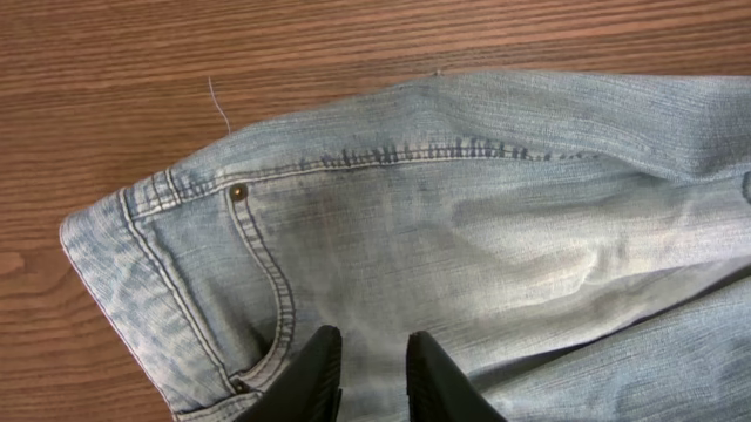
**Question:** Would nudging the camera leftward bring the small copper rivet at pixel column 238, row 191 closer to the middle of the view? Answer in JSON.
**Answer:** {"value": "yes"}

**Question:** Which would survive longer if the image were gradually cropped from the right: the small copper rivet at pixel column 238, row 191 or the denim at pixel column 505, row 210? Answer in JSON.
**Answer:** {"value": "the small copper rivet"}

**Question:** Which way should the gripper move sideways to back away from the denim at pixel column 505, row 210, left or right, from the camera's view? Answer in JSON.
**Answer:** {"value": "left"}

